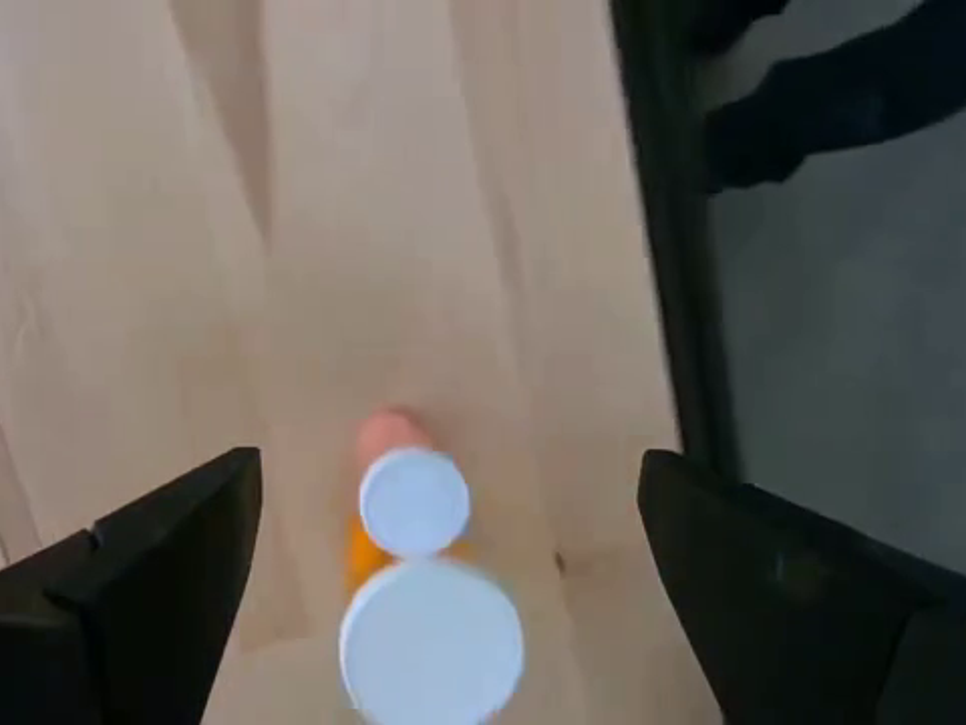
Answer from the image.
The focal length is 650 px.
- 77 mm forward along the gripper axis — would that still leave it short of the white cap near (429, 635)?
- No.
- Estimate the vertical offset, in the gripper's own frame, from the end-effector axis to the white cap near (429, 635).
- 65 mm down.
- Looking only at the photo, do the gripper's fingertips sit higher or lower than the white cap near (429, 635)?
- Higher.
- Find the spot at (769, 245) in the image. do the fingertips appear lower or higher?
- Lower.
